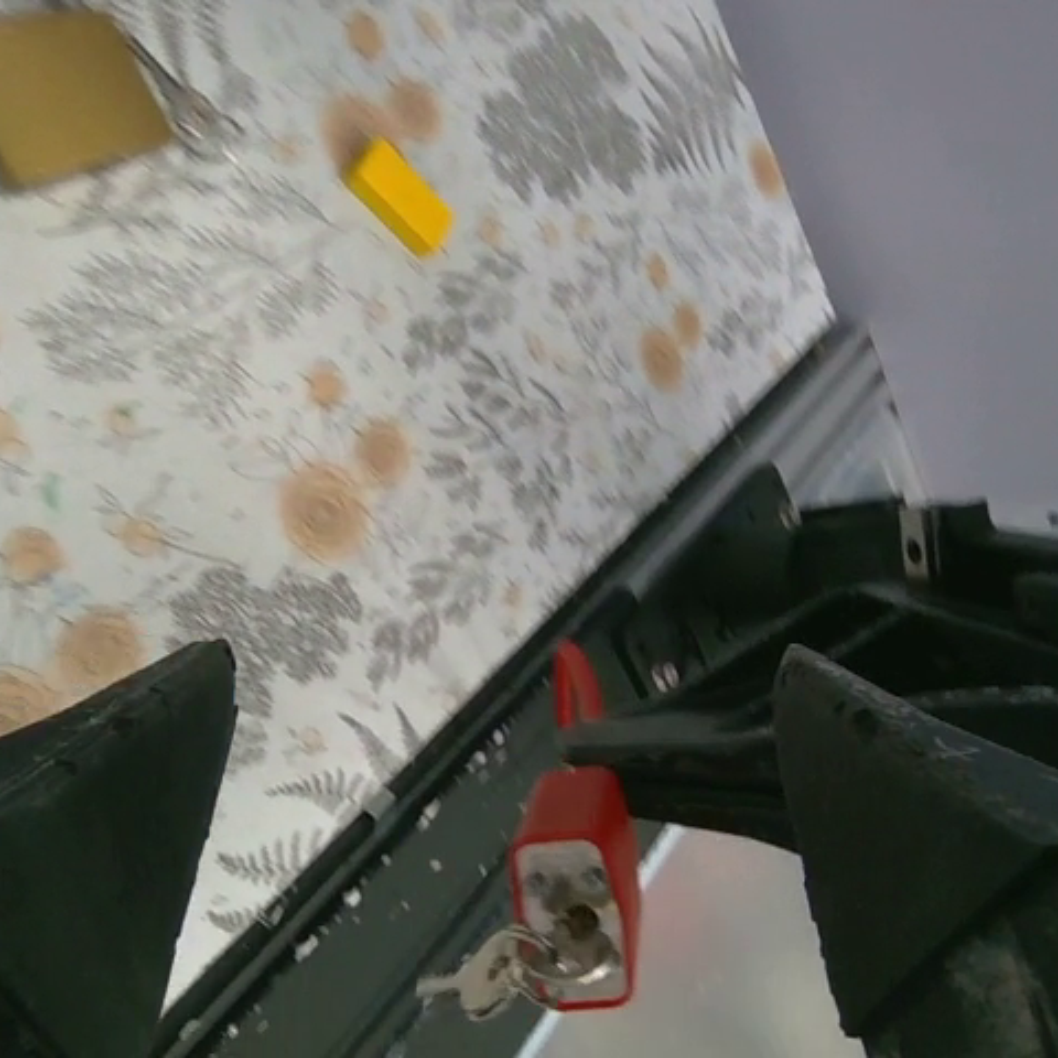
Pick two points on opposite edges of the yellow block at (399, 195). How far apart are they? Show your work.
True size ≈ 5.0 cm
Opposite edges: (362, 158), (443, 239)
Apparent size = √((443 − 362)² + (239 − 158)²) = 115 px
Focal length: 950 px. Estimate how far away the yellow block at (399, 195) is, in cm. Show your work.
Depth = focal length × true size ÷ apparent size = 950 × 5.0 ÷ 115 = 41.3 cm
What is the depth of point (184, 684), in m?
0.125
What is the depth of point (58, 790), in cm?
9.1
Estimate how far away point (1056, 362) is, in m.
0.696
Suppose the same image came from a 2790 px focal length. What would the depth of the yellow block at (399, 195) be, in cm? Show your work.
Depth = focal length × true size ÷ apparent size = 2790 × 5.0 ÷ 115 = 121.3 cm
